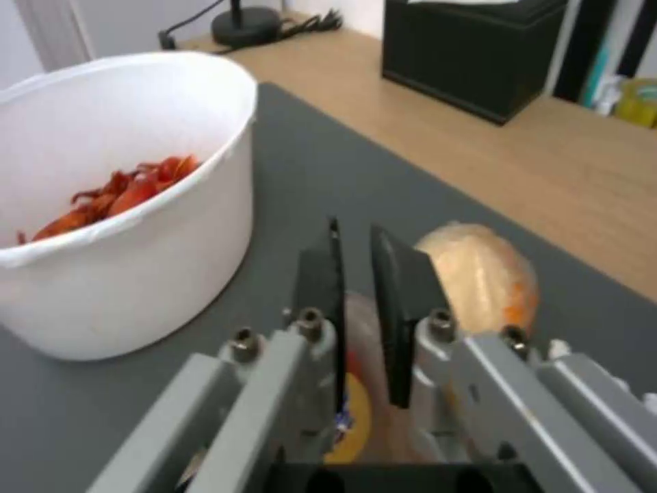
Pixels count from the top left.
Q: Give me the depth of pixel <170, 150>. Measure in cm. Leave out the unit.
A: 33.5
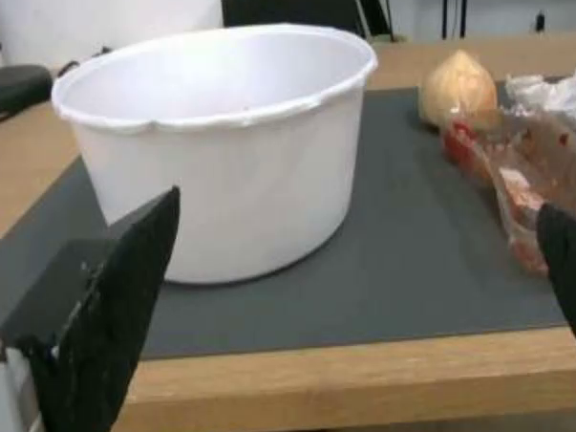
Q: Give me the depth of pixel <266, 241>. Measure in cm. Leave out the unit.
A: 29.2
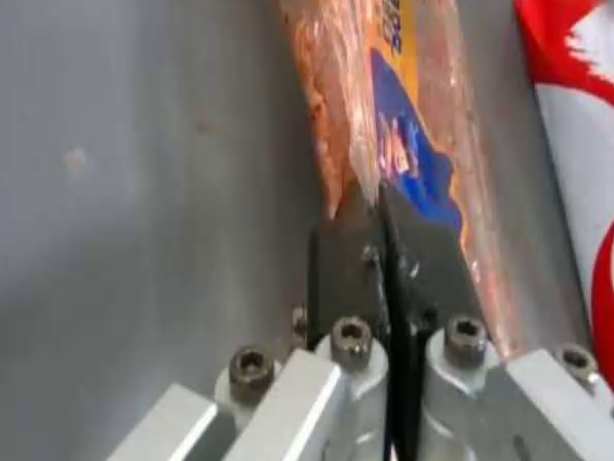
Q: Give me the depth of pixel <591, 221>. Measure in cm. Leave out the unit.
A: 32.3
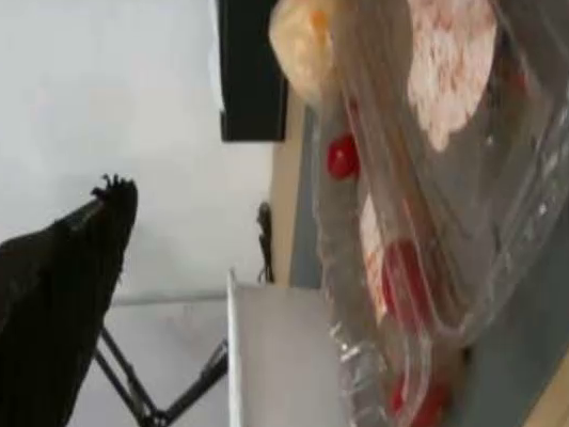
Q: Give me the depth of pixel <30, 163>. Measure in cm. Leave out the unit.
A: 94.3
